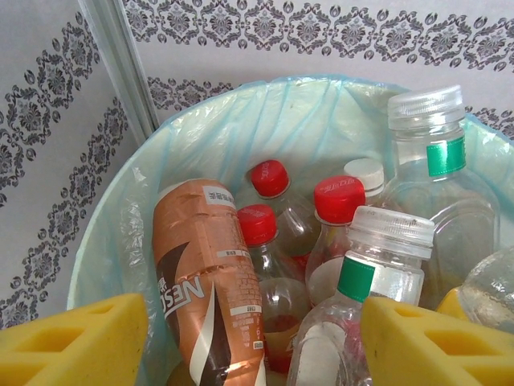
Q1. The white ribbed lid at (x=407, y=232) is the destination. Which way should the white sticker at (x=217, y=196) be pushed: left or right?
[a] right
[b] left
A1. a

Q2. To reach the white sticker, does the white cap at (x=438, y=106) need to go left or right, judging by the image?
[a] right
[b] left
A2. b

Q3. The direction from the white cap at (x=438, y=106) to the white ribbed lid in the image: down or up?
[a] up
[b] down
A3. b

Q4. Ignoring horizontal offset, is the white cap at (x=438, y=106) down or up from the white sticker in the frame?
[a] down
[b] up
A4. b

